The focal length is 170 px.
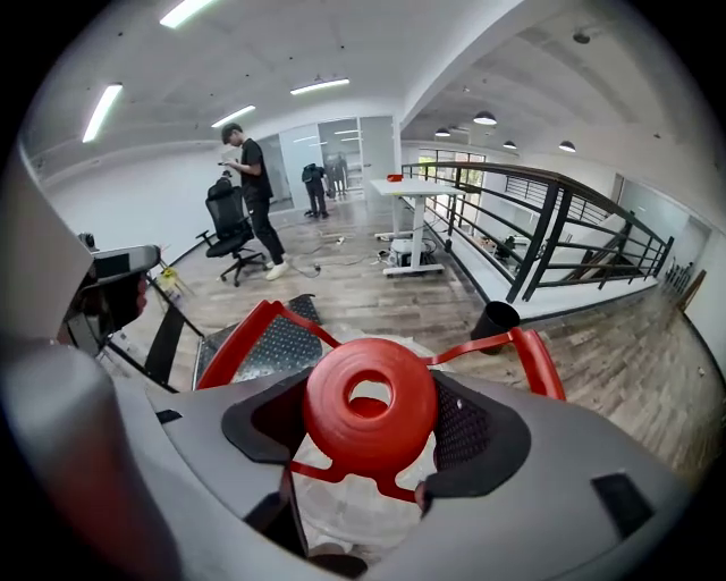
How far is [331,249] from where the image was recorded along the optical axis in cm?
215.2

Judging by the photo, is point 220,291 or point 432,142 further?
point 432,142

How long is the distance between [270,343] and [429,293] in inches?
46.81

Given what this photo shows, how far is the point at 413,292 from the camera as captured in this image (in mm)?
1388

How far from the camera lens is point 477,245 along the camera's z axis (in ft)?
4.86

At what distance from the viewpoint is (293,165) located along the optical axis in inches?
155.77

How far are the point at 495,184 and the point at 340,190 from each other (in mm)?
6765

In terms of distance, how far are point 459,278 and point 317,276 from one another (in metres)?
1.39

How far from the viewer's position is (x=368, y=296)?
1384mm

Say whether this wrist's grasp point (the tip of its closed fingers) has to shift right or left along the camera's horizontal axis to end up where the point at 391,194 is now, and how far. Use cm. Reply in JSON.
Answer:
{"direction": "right", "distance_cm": 13.1}

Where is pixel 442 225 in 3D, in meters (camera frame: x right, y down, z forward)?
(1.063, -0.975, 2.390)

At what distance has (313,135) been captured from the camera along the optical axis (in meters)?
3.53

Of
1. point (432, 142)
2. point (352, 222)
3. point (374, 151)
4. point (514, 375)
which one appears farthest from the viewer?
point (432, 142)

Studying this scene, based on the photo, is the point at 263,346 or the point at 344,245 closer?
the point at 263,346

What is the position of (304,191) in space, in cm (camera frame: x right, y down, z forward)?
(-200.5, -291.4, 445.3)

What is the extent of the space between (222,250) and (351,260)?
141.9cm

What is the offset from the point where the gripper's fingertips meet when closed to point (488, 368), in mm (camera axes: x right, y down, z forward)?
(676, 401, 722)

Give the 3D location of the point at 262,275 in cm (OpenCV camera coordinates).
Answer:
(-128.8, -17.1, 180.2)

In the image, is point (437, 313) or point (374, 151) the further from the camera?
point (374, 151)

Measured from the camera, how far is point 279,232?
3.08 metres

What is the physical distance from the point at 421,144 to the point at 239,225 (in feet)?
21.19

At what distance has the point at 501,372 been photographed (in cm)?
78.9

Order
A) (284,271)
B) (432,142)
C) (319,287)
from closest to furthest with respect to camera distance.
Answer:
(319,287), (284,271), (432,142)

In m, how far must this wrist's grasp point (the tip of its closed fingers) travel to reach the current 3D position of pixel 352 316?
1.14

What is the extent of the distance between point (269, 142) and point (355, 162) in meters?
2.61

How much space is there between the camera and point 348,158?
13.184 feet

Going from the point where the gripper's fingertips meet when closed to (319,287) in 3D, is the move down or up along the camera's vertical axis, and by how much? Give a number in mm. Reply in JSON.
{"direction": "up", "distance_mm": 72}
